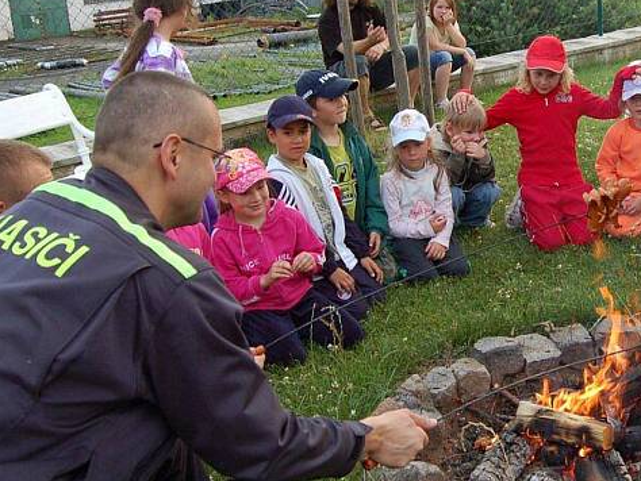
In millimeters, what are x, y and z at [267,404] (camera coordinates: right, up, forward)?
(-122, -381, 2310)

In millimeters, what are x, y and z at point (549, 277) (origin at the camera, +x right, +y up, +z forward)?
(1194, -196, 5025)

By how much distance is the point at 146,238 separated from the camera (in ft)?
7.18

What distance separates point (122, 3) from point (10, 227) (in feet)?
46.6

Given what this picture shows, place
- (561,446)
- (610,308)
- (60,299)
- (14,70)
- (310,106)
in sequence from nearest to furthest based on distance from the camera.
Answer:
(60,299) → (561,446) → (610,308) → (310,106) → (14,70)

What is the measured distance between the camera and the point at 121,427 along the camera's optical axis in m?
2.22

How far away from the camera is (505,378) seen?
413 cm

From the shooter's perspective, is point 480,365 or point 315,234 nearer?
point 480,365

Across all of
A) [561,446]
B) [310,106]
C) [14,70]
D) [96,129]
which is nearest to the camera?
[96,129]

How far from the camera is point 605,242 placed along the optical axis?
5.38 m

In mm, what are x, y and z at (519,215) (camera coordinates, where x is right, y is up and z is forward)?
(1216, 151, 5882)

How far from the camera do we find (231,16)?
19617 millimetres

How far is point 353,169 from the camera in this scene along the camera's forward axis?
5.39 meters

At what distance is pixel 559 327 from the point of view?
4.39m

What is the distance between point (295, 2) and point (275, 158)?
51.7 feet

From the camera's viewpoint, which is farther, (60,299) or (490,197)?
(490,197)

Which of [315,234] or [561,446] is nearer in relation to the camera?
[561,446]

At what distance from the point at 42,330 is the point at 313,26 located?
63.1 feet

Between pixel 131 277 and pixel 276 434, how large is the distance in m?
0.51

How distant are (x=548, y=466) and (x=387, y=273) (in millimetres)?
1929

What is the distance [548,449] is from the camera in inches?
140

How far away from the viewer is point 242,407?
225 centimetres

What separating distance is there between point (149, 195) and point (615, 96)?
3.99m
